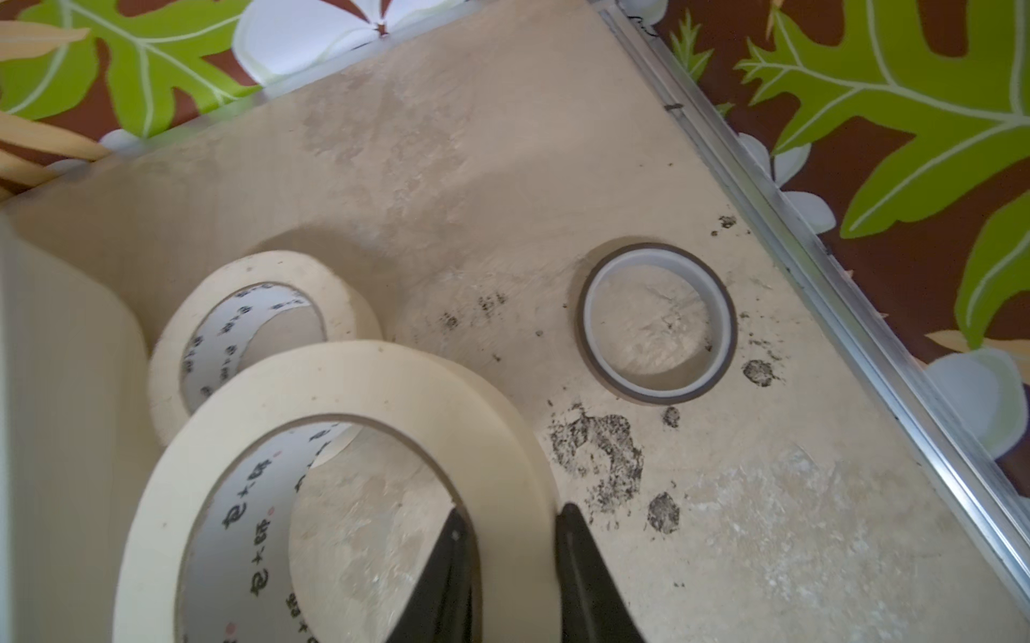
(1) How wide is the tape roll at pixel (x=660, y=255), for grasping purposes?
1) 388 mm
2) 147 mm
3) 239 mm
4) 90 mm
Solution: 4
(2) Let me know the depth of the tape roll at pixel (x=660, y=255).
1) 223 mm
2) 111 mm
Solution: 1
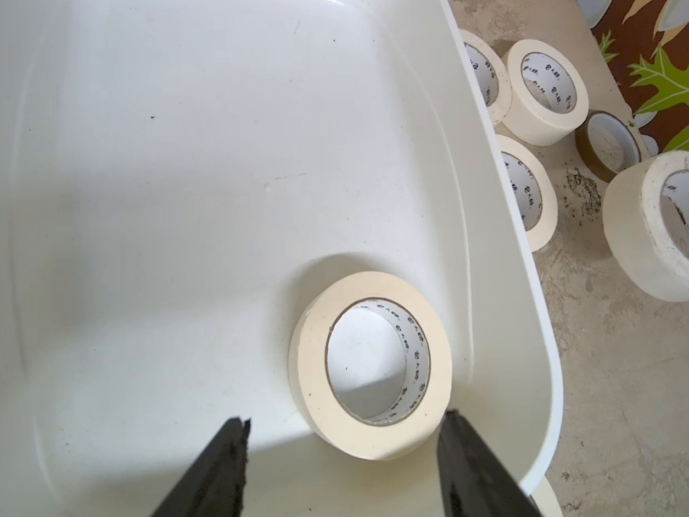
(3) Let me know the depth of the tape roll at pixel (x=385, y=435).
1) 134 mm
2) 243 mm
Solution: 2
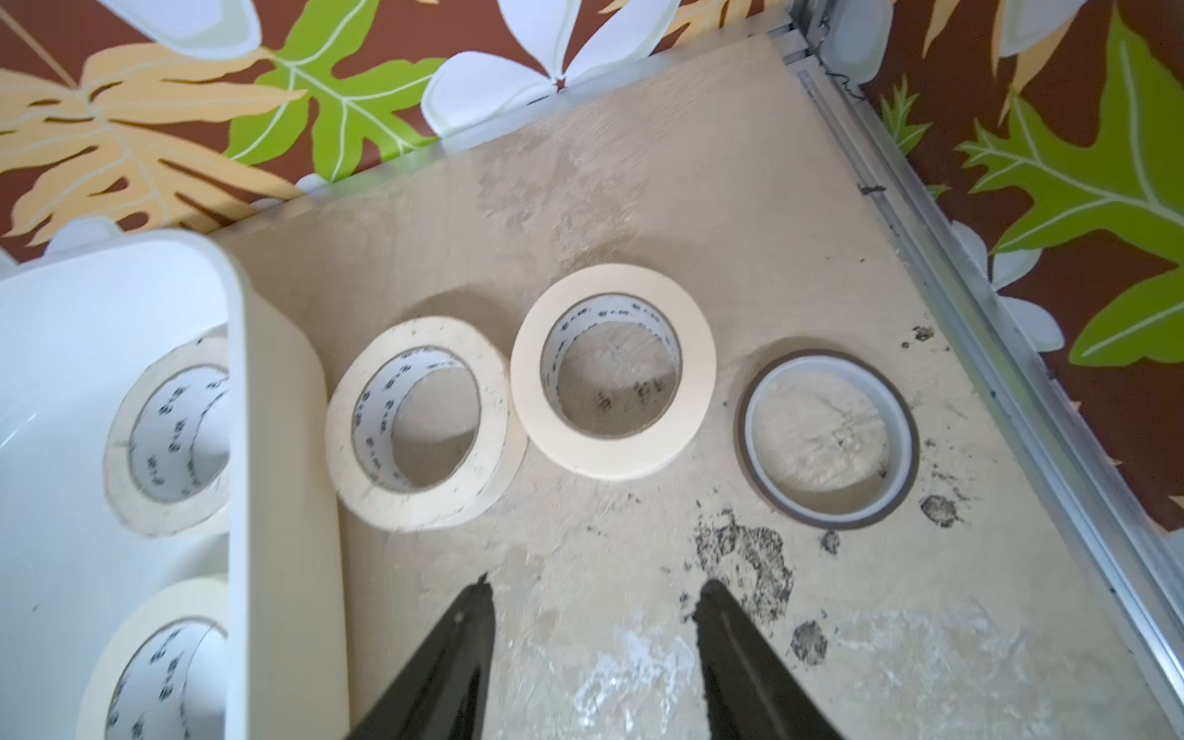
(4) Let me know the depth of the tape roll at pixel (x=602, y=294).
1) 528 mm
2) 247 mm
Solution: 2
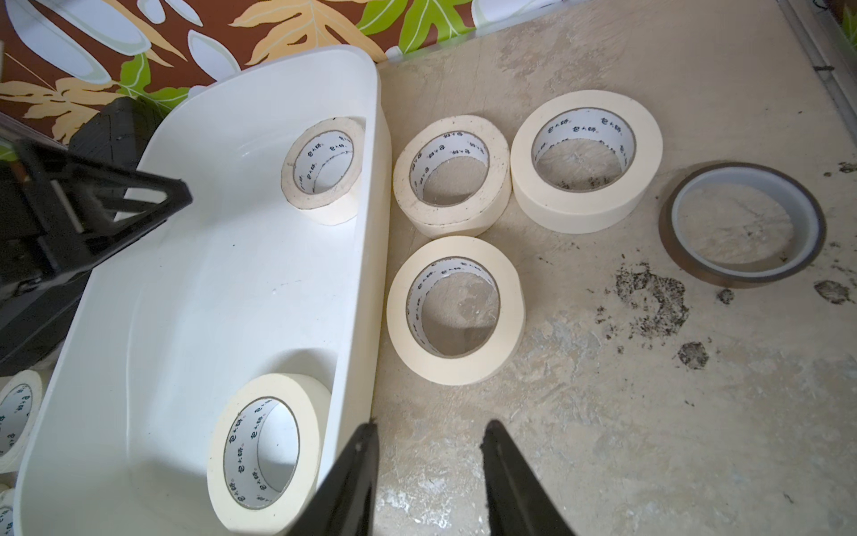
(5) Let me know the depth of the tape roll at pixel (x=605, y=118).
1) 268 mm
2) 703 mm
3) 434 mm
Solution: 1
